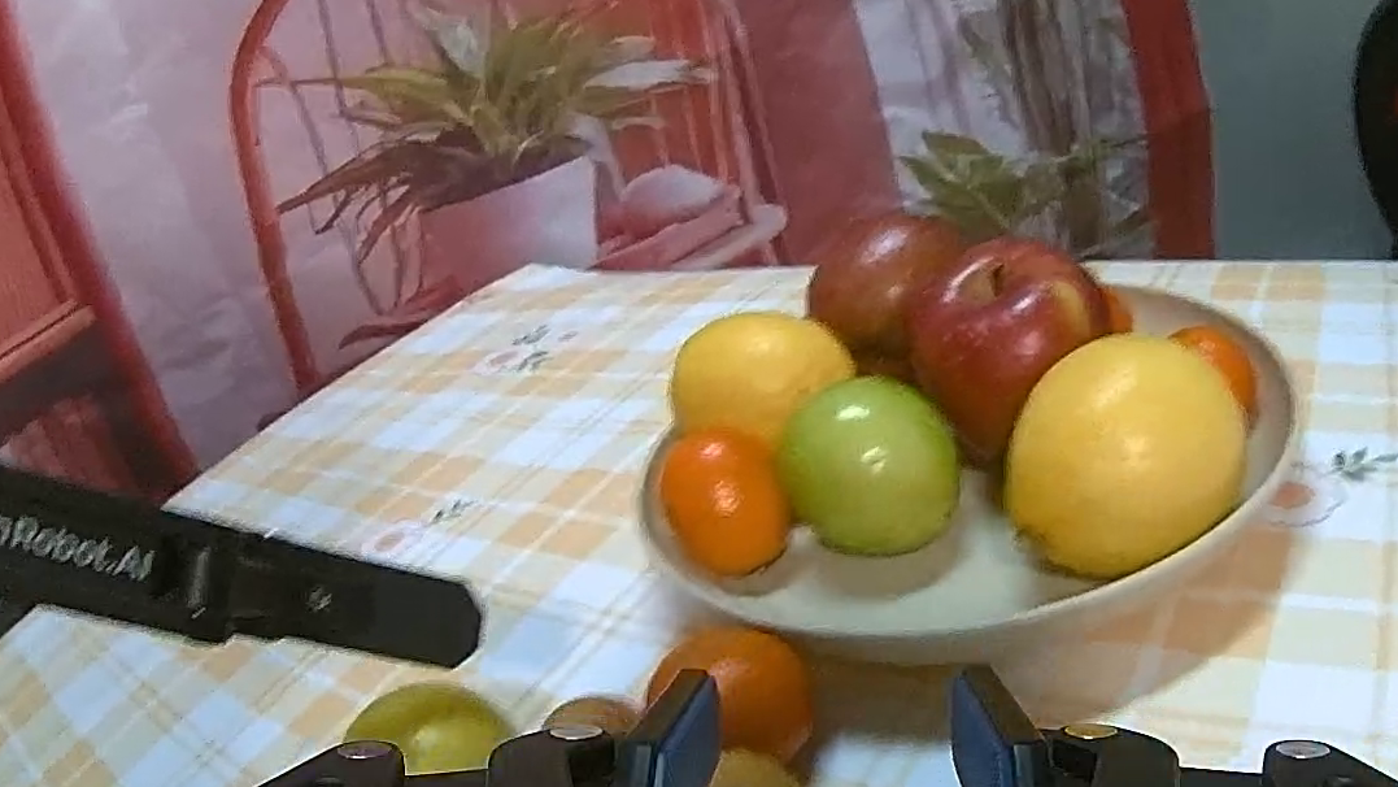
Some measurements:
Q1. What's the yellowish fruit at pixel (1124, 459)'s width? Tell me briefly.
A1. About 6 cm, judging by the image.

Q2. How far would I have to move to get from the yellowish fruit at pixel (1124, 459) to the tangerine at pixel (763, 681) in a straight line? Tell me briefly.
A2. They're about 9 cm apart.

